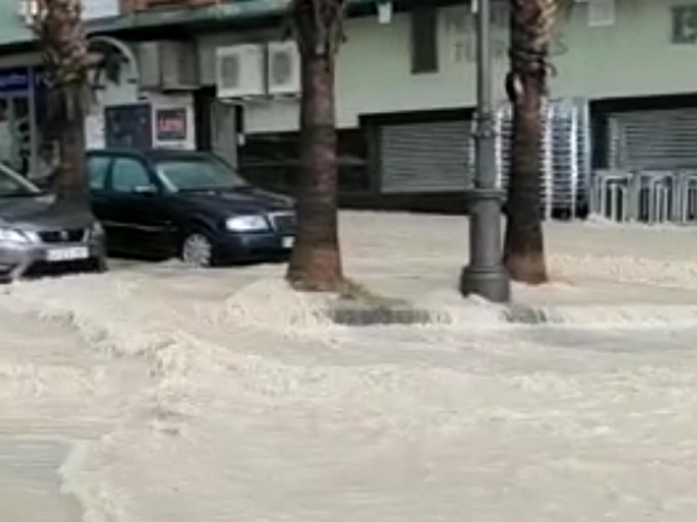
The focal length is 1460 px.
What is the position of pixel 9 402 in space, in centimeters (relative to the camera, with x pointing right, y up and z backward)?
(-206, -87, -884)

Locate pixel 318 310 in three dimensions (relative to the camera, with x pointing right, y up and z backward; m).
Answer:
(-0.25, -0.41, -12.24)

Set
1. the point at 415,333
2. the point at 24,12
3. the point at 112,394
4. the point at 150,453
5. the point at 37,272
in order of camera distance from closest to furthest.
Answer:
the point at 150,453, the point at 112,394, the point at 415,333, the point at 37,272, the point at 24,12

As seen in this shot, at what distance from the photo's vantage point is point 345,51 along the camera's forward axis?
2434cm

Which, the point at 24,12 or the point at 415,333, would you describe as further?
the point at 24,12

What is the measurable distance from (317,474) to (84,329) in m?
4.93

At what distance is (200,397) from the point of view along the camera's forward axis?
29.0 ft

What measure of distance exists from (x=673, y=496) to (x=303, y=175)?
7.14m

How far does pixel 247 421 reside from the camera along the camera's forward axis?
818 centimetres

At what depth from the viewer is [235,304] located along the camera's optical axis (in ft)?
40.5

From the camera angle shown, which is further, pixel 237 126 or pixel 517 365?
pixel 237 126

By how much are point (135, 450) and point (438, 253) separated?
1042 cm

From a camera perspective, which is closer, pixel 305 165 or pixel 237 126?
pixel 305 165

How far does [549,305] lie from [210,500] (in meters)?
6.57

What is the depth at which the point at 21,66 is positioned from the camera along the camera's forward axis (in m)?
30.2

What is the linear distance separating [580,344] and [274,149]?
15.1 meters

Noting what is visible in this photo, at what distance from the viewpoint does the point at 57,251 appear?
14662 mm

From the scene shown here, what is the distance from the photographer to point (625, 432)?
25.6 feet

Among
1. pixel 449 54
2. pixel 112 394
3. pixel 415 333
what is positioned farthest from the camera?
pixel 449 54

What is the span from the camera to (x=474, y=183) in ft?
42.9

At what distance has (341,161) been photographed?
24.7 m

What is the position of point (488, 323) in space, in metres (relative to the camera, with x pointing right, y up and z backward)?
(1.15, -0.51, -12.05)

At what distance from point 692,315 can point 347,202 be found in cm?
1281
